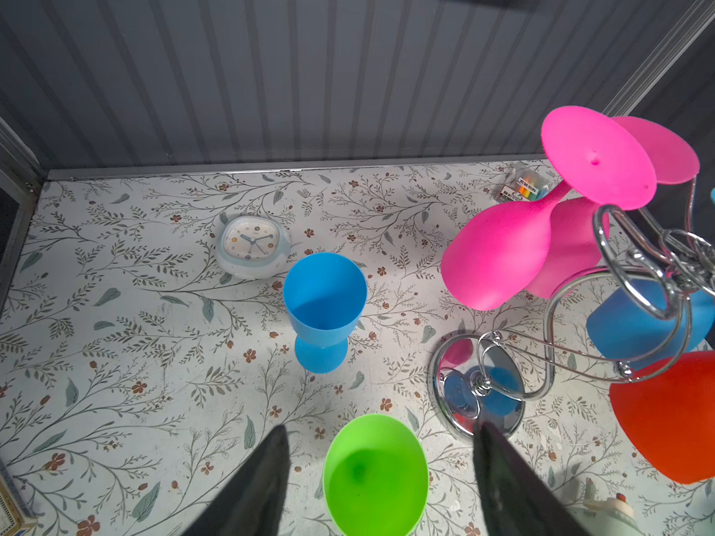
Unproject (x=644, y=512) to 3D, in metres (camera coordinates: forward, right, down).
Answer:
(0.380, 0.394, 0.315)

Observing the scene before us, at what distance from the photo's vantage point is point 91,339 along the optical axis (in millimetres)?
415

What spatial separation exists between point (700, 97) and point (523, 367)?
2.116 ft

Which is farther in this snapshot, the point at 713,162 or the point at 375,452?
the point at 713,162

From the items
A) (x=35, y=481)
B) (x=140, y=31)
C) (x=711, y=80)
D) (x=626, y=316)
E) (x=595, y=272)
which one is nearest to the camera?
(x=595, y=272)

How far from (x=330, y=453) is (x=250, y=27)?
518mm

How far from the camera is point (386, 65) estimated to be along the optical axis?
523 millimetres

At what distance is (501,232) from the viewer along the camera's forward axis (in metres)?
0.239

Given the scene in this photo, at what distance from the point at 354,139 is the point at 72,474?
24.33 inches

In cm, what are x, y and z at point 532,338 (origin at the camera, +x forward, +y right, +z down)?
(47.5, 29.0, 10.9)

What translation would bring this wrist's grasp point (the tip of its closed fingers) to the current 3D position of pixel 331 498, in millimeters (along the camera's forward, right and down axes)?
(146, -27, 119)

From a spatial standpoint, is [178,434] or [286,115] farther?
[286,115]

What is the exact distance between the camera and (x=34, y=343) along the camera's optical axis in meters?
0.407

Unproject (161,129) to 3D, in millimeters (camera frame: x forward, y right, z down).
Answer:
(542, -330, -220)

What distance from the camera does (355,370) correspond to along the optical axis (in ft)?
1.423

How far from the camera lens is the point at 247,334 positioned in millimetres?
441

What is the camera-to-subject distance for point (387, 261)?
530 millimetres

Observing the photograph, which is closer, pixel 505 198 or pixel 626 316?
pixel 626 316

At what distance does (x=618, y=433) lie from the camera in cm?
42.9

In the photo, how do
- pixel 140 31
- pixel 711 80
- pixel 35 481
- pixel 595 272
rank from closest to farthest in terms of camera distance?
pixel 595 272, pixel 35 481, pixel 140 31, pixel 711 80

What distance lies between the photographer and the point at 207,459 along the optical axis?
0.366m

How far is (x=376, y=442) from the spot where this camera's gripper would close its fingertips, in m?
0.233

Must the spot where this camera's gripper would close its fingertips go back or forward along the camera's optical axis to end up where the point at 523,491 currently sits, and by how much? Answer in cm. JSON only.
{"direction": "back", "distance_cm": 3.1}

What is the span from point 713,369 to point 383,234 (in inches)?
17.15

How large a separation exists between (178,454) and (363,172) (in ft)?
1.700

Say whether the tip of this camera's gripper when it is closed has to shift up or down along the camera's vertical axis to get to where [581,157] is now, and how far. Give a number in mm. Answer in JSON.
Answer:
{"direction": "up", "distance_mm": 112}

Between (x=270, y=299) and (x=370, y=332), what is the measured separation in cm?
16.0
